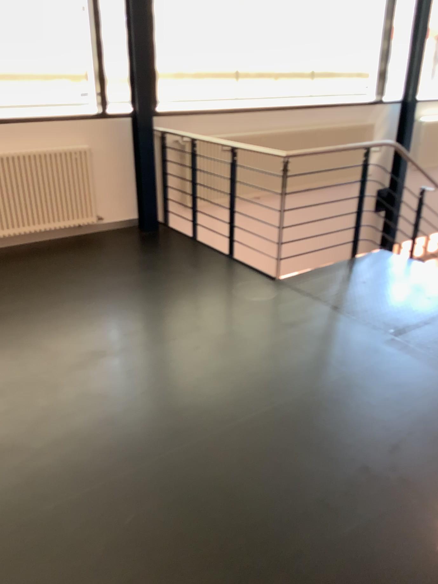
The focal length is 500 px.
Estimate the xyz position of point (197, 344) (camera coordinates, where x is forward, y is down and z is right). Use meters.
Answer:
(3.05, 0.32, -0.13)

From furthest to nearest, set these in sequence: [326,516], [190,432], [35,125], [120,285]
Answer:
1. [35,125]
2. [120,285]
3. [190,432]
4. [326,516]

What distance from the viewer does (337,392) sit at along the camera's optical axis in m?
2.61

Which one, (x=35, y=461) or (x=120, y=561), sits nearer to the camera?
(x=120, y=561)

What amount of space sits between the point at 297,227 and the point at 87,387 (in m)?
2.23

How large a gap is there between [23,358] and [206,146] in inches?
101

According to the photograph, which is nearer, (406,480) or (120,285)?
(406,480)

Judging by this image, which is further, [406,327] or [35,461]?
[406,327]

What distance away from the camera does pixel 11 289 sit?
3.80m

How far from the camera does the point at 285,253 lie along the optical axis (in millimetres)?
4073

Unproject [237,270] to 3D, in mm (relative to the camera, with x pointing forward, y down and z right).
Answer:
(4183, -179, 157)

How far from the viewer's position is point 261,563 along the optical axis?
66.8 inches

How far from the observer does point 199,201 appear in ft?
15.7

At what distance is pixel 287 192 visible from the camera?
3.95m

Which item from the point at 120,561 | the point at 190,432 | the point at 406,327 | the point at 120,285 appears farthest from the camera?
the point at 120,285

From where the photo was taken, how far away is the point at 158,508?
190cm

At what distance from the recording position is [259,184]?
4150 mm

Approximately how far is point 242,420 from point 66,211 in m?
3.20

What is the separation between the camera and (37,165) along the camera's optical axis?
4506mm

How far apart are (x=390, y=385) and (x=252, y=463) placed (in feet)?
3.22

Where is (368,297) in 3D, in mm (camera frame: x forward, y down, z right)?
(3714, 37, 1115)

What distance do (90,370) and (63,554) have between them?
45.9 inches

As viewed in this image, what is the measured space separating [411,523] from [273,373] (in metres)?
1.09
